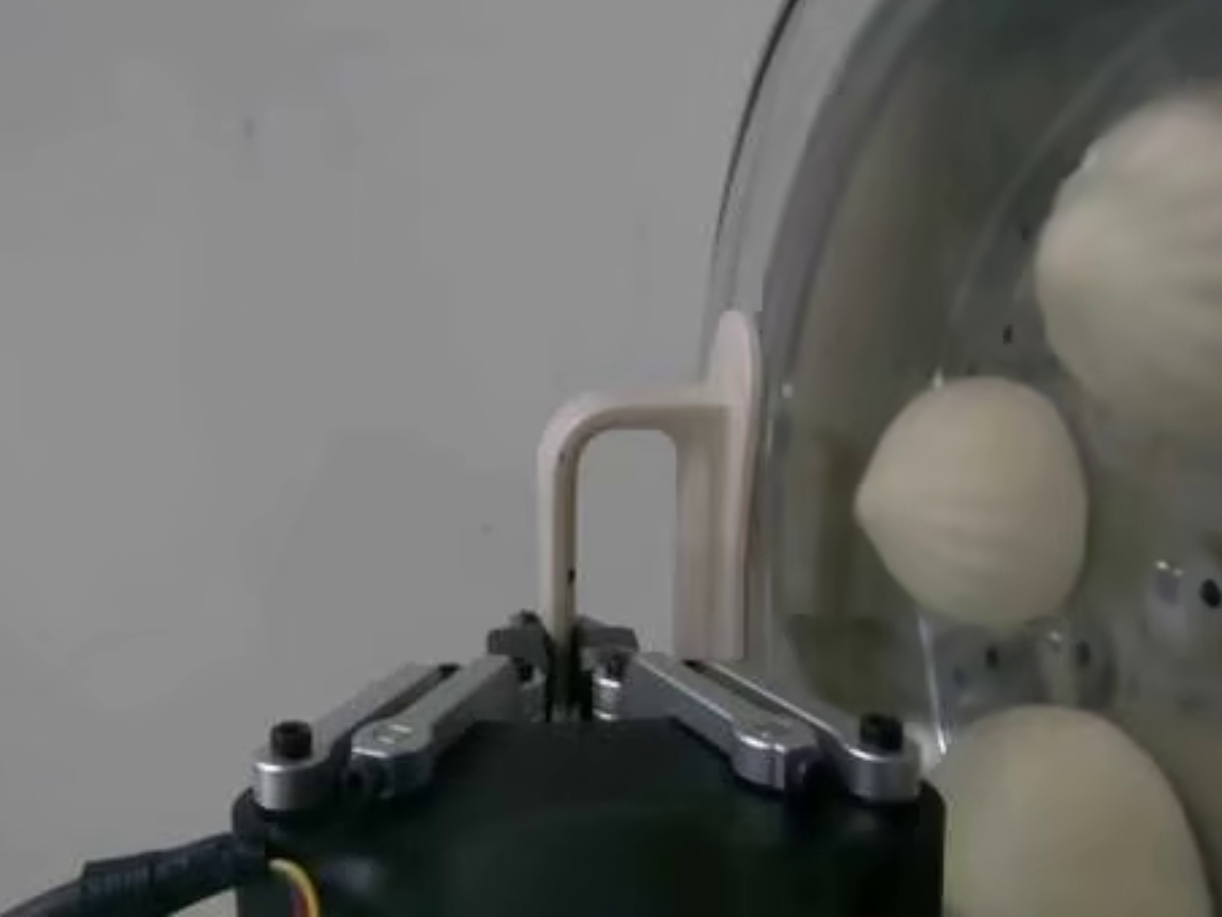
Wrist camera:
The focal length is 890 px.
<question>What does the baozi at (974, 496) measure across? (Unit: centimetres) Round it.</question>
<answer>6 centimetres</answer>
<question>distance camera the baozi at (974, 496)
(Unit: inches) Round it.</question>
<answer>10 inches</answer>
